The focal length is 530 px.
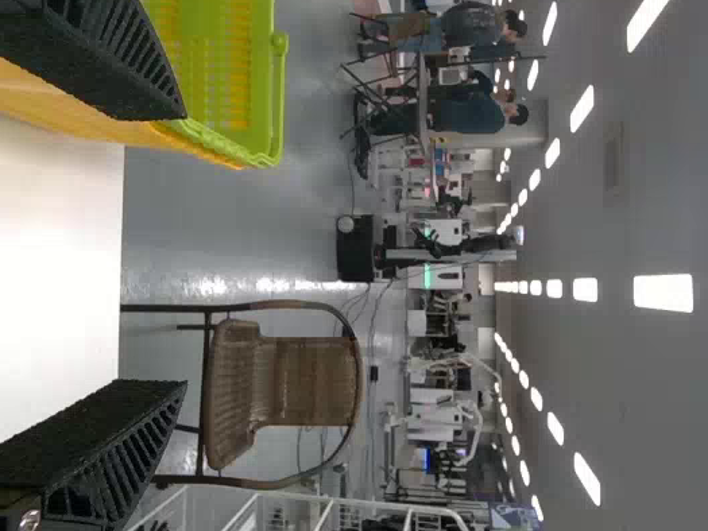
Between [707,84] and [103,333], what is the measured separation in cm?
405.7

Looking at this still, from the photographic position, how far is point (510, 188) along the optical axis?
8.49m

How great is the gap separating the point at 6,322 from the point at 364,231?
412.4 cm

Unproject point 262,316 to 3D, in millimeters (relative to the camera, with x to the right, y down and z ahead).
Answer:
(-503, 277, 2956)

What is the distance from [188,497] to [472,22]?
4.58m

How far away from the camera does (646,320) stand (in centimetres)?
448.5

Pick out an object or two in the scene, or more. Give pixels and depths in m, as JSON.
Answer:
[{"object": "green basket", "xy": [211, 22], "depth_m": 0.548}]

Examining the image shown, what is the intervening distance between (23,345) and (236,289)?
215.1 centimetres

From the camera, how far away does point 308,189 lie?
149.99 inches

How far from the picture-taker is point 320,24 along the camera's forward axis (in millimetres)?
4181

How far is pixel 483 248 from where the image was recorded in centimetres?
454.7

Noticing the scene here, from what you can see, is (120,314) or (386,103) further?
(386,103)

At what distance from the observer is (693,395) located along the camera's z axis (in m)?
3.67

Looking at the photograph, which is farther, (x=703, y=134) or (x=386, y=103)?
(x=386, y=103)

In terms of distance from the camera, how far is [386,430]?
23.493ft

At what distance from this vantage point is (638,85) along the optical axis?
14.990ft

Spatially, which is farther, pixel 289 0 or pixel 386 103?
pixel 386 103

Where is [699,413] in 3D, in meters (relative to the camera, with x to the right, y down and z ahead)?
(2.387, 1.026, 3.605)
